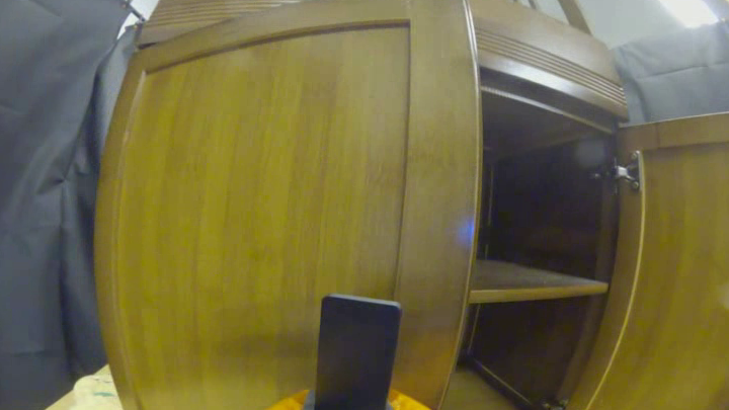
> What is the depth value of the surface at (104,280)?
~20.6cm
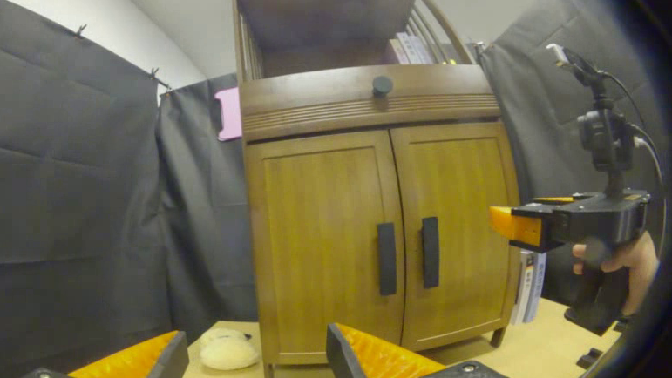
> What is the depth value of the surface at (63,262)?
~65.6cm
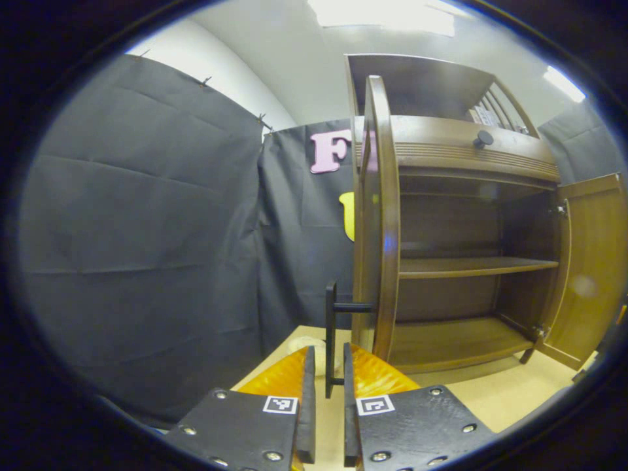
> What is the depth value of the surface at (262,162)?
~154.5cm
